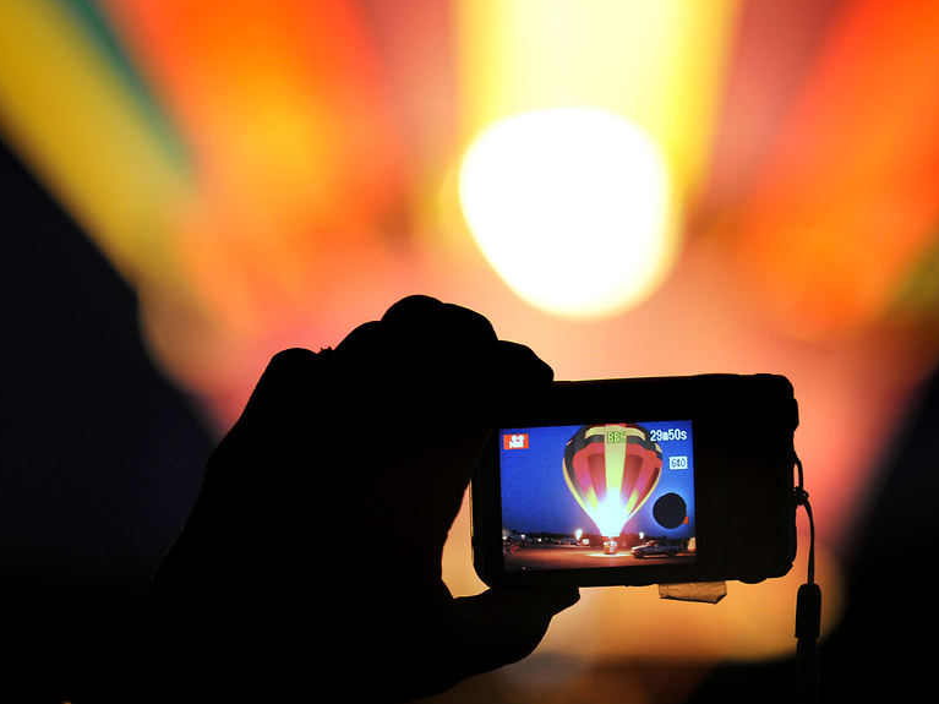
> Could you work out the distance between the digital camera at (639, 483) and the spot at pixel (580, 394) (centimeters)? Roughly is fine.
3 cm
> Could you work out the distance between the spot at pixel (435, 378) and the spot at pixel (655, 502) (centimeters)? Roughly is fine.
9 cm
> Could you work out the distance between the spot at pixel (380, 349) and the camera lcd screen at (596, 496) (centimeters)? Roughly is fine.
9 cm
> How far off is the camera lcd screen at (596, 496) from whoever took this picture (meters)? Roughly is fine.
Somewhere near 0.28 m.
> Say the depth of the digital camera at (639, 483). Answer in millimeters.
The camera is 279 mm from the digital camera at (639, 483).
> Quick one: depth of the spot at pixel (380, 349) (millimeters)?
Roughly 218 mm from the viewpoint.
